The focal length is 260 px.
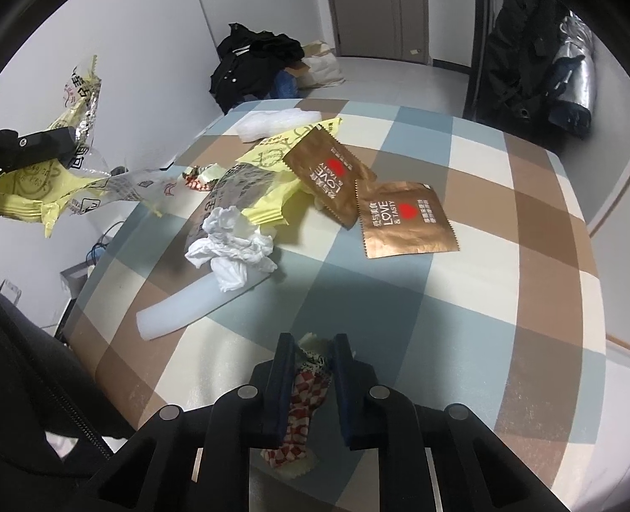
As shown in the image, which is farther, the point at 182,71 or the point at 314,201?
the point at 182,71

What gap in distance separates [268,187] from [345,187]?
5.2 cm

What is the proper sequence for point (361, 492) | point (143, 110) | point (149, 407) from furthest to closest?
point (143, 110), point (149, 407), point (361, 492)

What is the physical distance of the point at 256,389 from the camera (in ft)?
0.253

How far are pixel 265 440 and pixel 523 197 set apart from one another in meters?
0.243

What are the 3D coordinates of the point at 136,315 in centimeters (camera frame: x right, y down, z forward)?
(-12.1, 3.8, 14.3)

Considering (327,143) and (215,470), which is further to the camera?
(327,143)

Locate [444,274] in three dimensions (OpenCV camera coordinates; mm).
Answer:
(78, 10, 142)

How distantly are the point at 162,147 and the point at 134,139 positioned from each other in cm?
14.9

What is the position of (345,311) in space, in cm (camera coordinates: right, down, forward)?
(1.7, 3.1, 14.0)

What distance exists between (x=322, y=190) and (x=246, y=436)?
0.453ft

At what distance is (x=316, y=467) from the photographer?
95mm

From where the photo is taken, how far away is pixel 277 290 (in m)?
0.153

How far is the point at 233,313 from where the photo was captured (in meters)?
0.149

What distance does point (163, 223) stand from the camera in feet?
0.677

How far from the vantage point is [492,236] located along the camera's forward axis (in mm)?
150

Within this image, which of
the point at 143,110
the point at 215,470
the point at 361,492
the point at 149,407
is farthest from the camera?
the point at 143,110

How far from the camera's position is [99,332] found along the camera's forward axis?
0.153 meters

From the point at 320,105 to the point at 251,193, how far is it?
20.8cm

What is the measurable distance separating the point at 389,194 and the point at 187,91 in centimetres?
118.9

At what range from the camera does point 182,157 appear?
0.881 feet

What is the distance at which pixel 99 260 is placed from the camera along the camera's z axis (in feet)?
0.651

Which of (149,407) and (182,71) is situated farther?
(182,71)
